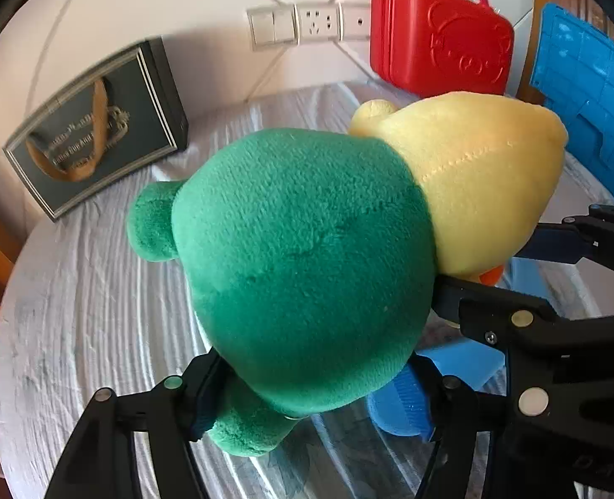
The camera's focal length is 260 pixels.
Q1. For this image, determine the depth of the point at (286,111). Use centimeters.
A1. 34.9 centimeters

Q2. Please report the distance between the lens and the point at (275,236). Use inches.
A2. 2.7 inches

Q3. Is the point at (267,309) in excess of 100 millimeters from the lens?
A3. No

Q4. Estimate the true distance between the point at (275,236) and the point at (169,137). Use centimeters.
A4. 31.6 centimeters

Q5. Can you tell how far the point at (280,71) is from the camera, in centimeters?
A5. 37.9 centimeters

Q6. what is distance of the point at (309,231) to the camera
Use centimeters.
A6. 6.9 centimeters

